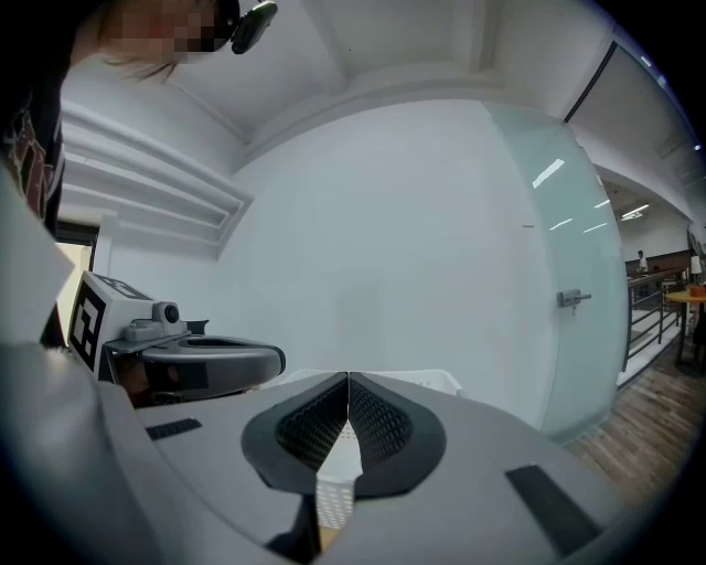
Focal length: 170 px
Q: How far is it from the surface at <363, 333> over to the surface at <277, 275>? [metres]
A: 0.662 metres.
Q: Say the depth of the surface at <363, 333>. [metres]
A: 0.855 metres.
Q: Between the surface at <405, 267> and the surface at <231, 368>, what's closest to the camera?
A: The surface at <231, 368>.
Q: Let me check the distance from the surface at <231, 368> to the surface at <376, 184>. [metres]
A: 1.019 metres.
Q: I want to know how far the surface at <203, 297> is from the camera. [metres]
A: 1.206 metres.
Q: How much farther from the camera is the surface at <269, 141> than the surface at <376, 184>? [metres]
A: 0.362 metres.
